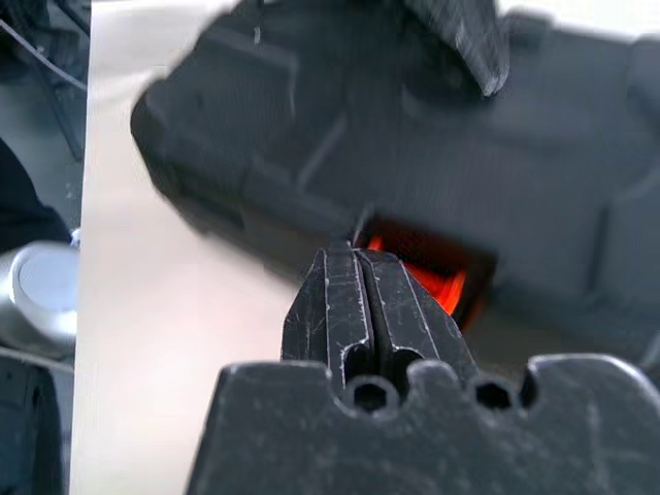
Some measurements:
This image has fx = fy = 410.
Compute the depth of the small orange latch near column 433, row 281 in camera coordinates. 4.6 in
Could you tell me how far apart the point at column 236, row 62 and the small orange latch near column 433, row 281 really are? 4.2 in
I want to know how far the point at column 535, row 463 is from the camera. 1.7 in
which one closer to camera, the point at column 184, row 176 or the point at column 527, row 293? The point at column 527, row 293
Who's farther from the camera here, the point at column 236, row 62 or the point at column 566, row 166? The point at column 236, row 62
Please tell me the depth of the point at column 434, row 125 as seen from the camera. 5.3 in
